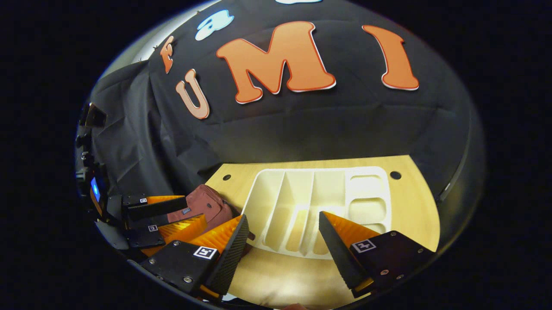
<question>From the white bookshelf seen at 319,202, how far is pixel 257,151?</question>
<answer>41.3 centimeters</answer>
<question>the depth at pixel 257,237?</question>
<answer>35.7 centimeters</answer>
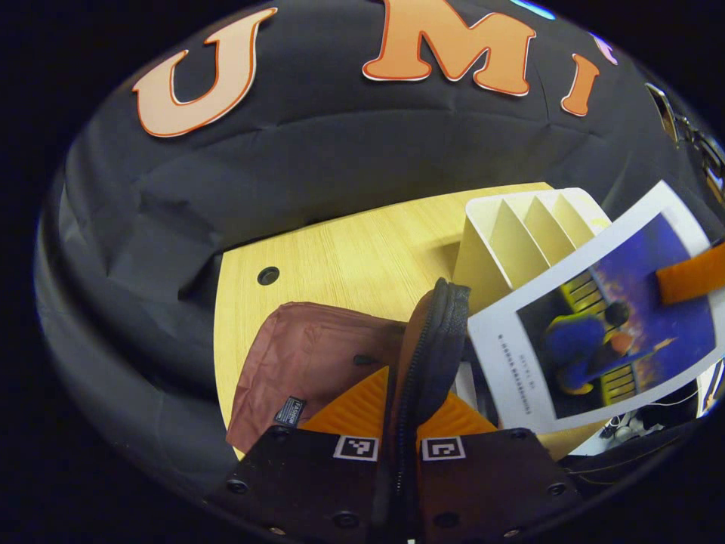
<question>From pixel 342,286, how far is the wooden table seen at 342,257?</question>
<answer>8.8 centimeters</answer>
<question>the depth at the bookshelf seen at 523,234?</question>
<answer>31.8 centimeters</answer>
